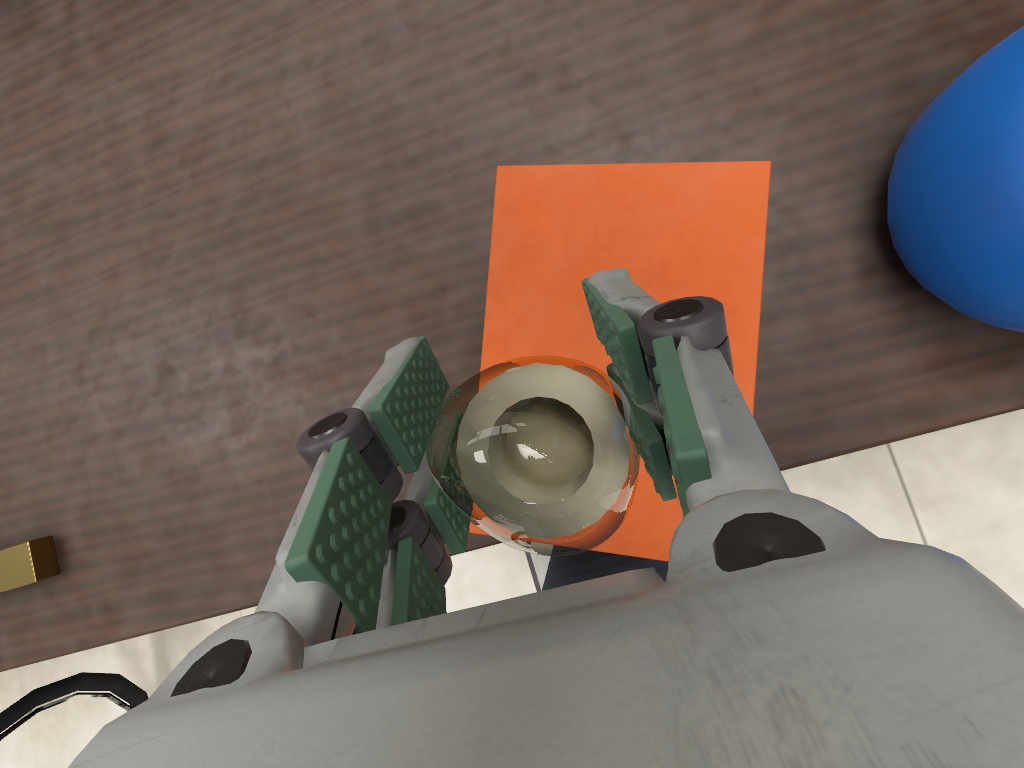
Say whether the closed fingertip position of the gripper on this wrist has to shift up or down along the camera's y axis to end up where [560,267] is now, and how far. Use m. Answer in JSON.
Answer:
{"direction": "up", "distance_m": 0.103}

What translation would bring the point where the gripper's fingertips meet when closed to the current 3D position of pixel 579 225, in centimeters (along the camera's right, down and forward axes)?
(5.2, -13.7, 22.8)

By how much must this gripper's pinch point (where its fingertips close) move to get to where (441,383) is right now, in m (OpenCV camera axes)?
(-0.028, -0.005, 0.011)

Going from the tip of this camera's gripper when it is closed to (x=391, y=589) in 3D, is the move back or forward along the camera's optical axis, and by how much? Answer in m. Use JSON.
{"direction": "back", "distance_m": 0.040}

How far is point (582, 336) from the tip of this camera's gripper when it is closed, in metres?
0.24

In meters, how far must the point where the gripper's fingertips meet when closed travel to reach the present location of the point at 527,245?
0.27

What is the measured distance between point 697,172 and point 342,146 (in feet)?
1.55

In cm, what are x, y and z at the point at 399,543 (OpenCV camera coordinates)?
(-2.7, 3.8, 10.1)

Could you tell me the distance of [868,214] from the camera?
46.1 centimetres

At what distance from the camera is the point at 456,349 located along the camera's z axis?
541mm

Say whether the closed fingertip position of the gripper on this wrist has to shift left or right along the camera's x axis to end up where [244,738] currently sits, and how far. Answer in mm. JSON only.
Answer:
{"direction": "left", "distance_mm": 27}

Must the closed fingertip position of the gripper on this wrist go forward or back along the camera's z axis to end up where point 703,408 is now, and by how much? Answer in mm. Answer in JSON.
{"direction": "back", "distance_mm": 73}

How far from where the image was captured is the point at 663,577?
1.789ft

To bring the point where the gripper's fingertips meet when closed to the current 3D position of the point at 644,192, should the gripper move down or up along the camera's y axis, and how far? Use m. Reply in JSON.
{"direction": "up", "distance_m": 0.161}

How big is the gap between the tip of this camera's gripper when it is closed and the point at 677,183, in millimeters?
301

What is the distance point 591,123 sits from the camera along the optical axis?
0.52 metres

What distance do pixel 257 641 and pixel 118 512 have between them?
32.09 inches

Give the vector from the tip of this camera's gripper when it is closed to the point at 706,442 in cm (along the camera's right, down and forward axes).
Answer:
(1.9, 0.2, -7.7)

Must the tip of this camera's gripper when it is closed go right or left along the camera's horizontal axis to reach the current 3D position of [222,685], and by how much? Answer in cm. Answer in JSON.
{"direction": "left", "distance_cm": 3.4}

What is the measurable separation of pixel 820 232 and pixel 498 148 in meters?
0.39
